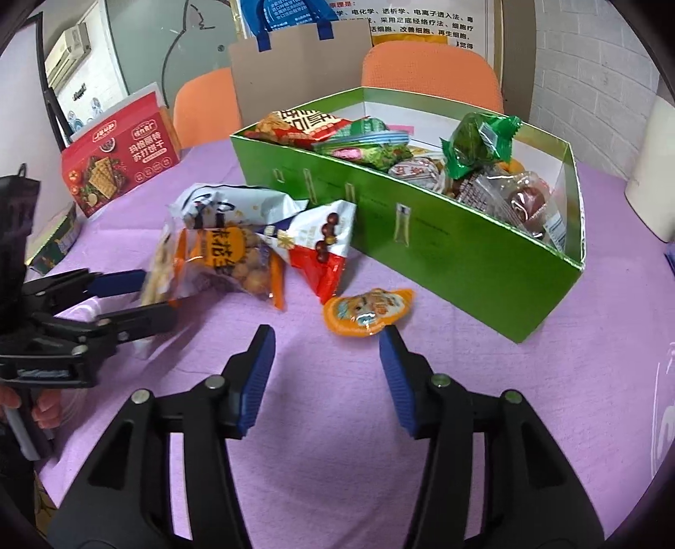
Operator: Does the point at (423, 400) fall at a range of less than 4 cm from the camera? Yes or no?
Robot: no
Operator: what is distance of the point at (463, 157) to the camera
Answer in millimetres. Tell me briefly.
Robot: The point at (463, 157) sits 136 mm from the camera.
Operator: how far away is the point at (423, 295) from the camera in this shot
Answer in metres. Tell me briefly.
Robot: Along the camera's viewing axis, the point at (423, 295) is 0.151 m out.
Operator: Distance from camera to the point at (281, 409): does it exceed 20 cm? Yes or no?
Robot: no
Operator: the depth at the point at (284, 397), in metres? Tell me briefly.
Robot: The point at (284, 397) lies at roughly 0.122 m from the camera.
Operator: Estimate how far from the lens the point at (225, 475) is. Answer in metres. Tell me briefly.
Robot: In camera coordinates, the point at (225, 475) has a depth of 0.042 m.
